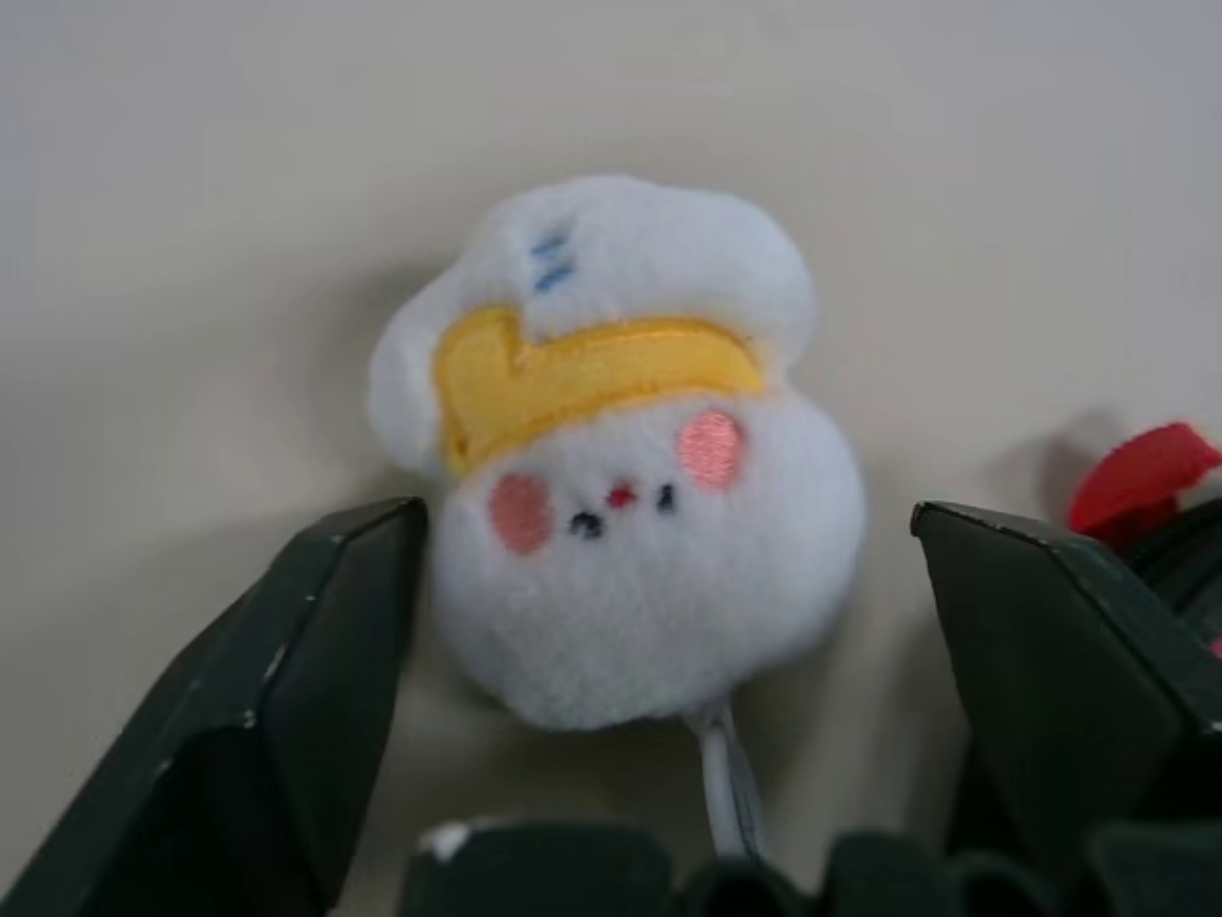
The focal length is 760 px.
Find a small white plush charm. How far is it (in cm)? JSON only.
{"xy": [621, 449], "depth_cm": 8.7}
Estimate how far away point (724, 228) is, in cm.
9.7
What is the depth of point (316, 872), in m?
0.066
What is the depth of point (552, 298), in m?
0.093
